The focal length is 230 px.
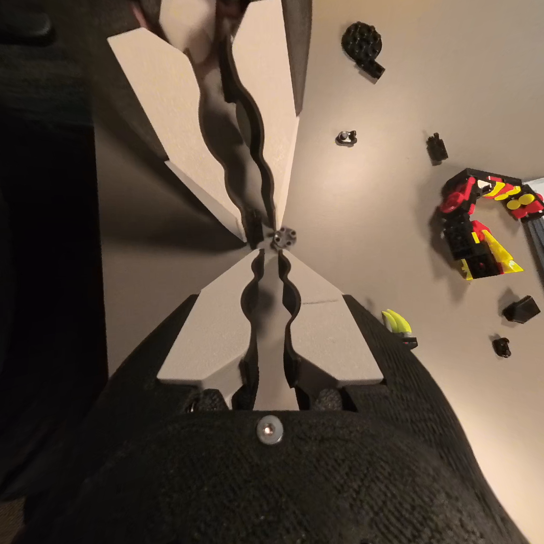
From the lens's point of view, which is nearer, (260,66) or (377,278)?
(260,66)

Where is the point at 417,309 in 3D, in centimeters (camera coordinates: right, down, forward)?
(10.8, 2.8, 16.9)

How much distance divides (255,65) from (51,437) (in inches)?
12.01

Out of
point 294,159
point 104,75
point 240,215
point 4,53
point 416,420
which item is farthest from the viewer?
point 4,53

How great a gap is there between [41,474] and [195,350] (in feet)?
0.865

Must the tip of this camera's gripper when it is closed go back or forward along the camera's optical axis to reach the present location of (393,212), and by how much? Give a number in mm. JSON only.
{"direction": "forward", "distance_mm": 21}

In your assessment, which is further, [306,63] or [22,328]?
[22,328]

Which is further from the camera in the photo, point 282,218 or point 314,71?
point 314,71

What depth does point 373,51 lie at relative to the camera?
0.182 m

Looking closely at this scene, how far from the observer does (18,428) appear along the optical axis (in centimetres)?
17.3

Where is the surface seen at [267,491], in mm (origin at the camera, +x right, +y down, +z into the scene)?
(-1, 40, 42)

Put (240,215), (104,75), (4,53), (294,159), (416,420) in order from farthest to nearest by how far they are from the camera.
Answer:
(4,53)
(294,159)
(240,215)
(104,75)
(416,420)

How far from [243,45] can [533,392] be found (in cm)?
29.3

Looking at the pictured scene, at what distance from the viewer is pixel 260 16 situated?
0.295 ft

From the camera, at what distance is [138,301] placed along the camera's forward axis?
5.55 inches

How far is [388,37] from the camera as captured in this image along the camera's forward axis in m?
0.190

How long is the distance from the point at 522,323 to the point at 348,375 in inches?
8.29

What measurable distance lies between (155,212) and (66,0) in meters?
0.090

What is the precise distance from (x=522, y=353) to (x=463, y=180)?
0.142 meters

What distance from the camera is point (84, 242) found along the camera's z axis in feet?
0.644

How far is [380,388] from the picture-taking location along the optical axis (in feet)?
0.203

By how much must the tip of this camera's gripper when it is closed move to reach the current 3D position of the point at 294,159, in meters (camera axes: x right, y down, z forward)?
(0.017, -0.069, 0.014)

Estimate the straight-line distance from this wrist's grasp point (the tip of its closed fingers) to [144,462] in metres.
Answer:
0.122

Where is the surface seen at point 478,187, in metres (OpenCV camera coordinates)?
(0.157, -0.064, 0.173)

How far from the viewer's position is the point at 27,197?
18.1 centimetres

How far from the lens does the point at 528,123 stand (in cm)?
20.4

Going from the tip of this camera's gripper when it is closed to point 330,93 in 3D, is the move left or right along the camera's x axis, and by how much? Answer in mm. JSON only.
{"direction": "right", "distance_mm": 45}
